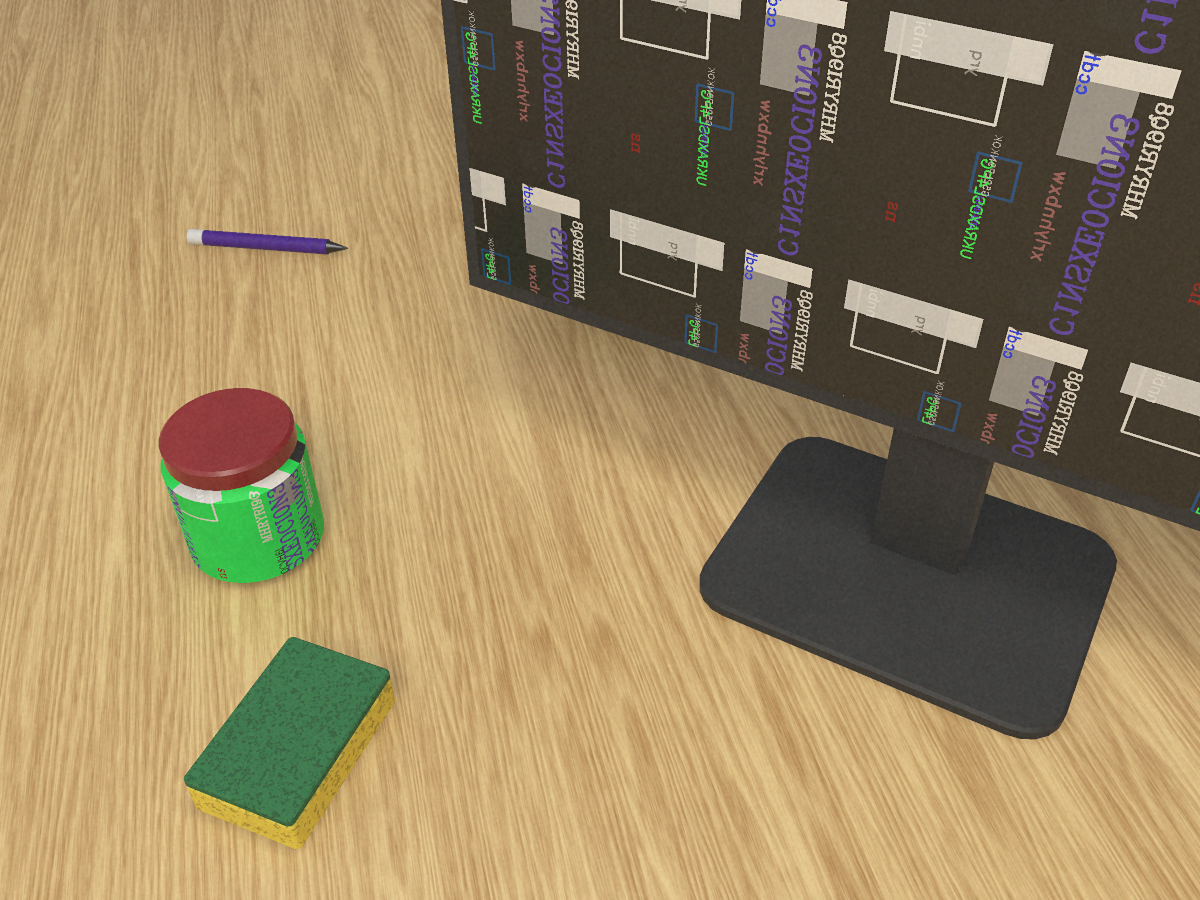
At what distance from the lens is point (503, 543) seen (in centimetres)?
76.5

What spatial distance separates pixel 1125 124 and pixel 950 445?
204 mm

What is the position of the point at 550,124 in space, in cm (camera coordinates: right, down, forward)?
(-2.7, -17.9, 66.2)

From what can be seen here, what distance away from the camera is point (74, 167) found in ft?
3.665

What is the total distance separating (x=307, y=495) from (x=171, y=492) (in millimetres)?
78

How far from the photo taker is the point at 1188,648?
0.699 m

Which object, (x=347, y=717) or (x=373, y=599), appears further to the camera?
(x=373, y=599)

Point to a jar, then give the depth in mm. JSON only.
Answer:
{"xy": [241, 484], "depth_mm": 687}

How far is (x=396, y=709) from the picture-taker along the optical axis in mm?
674

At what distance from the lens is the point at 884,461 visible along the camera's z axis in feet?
2.631

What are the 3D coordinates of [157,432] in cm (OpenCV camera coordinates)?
(-31.0, -1.2, 84.6)

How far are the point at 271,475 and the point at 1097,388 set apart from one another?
1.472ft

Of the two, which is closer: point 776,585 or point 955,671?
point 955,671

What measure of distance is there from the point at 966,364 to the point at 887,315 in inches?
1.86

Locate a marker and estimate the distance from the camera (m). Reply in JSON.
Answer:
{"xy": [262, 241], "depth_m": 1.004}

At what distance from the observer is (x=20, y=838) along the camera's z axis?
2.028ft

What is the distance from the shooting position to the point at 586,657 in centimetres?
69.9

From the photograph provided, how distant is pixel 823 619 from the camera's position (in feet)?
2.311

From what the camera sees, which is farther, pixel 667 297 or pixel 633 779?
pixel 667 297
